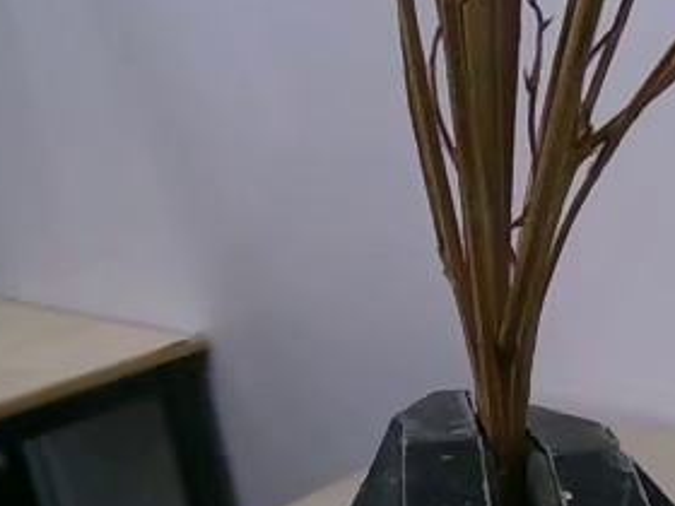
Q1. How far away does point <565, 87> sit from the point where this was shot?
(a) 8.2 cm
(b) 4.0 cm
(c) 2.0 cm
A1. (a) 8.2 cm

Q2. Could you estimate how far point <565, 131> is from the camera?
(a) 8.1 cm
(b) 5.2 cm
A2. (a) 8.1 cm

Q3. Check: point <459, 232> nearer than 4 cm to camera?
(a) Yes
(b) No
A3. (b) No

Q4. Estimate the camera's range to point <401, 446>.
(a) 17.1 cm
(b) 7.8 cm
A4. (b) 7.8 cm

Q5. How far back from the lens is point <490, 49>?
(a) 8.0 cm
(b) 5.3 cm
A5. (a) 8.0 cm

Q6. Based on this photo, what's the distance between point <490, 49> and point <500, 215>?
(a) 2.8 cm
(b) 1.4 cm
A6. (b) 1.4 cm

